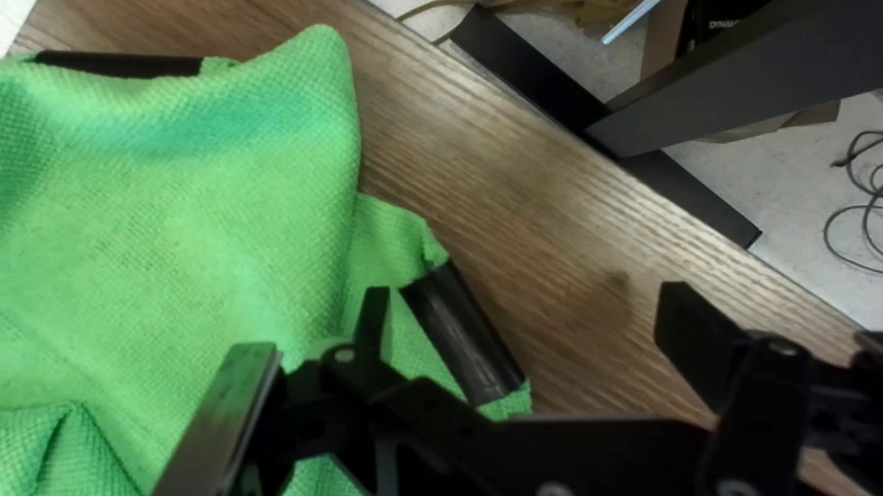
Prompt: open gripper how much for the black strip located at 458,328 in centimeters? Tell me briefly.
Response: The black strip located at 458,328 is approximately 1.9 centimeters in width.

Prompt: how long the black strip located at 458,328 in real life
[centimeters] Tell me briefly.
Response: The span of the black strip located at 458,328 along its longest direction is 4.6 centimeters.

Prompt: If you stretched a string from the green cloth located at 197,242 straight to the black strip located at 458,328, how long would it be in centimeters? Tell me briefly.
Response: Straight-line distance, the green cloth located at 197,242 to the black strip located at 458,328: 8.4 centimeters.

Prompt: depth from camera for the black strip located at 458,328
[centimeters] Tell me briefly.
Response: The estimated depth of the black strip located at 458,328 from the camera is 16.0 centimeters.

